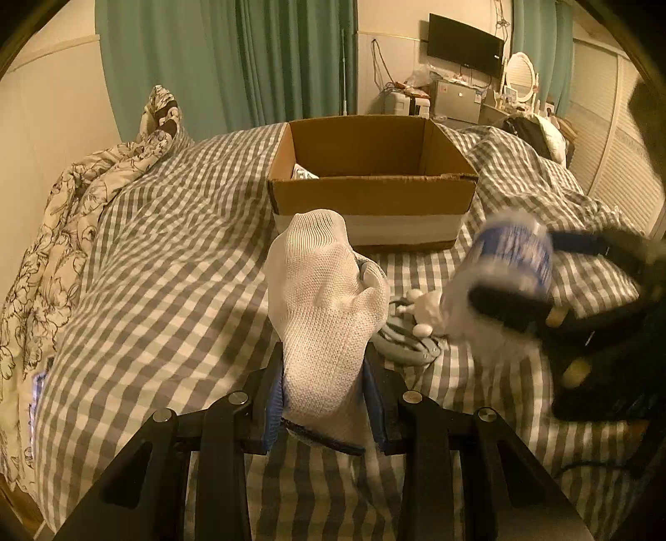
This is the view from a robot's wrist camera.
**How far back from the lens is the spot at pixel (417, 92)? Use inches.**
54.5 in.

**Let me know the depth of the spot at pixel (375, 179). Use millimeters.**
218 mm.

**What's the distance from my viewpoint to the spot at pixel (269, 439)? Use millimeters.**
68 mm.

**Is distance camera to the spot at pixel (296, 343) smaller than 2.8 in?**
No.

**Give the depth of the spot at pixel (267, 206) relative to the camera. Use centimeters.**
36.6 cm.

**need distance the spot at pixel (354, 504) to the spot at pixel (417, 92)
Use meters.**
2.104 m.

